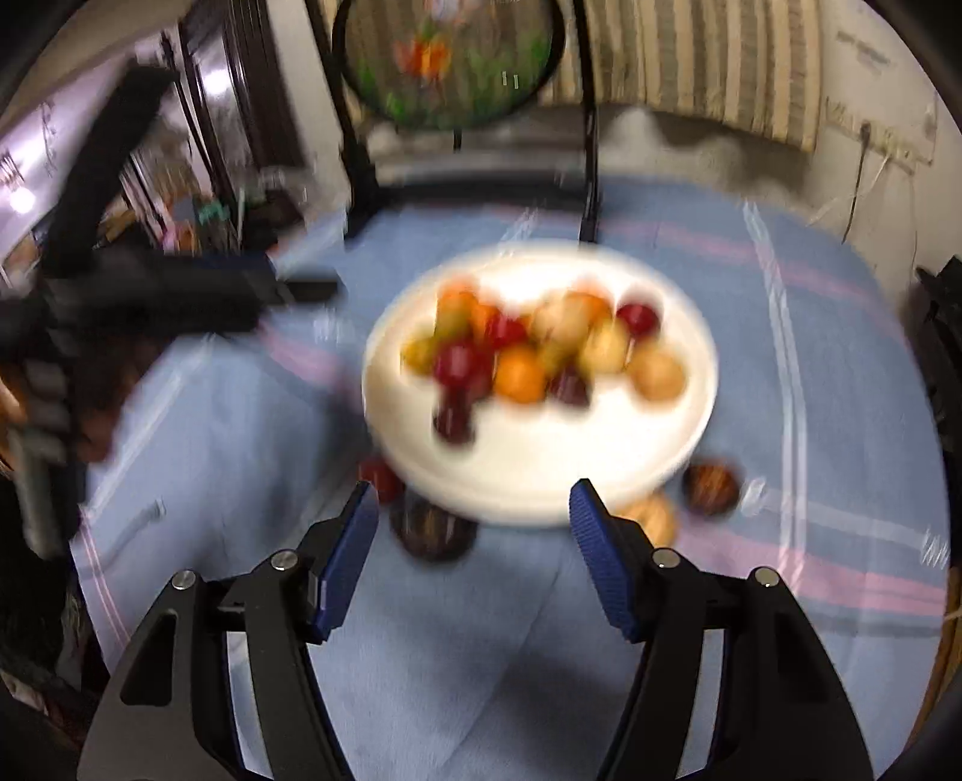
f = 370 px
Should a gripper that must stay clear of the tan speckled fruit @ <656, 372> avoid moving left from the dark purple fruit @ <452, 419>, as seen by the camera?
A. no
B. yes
A
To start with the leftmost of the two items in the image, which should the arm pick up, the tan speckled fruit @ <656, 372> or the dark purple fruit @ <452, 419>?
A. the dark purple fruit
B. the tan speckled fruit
A
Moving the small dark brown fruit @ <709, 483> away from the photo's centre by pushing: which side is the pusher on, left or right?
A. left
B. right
A
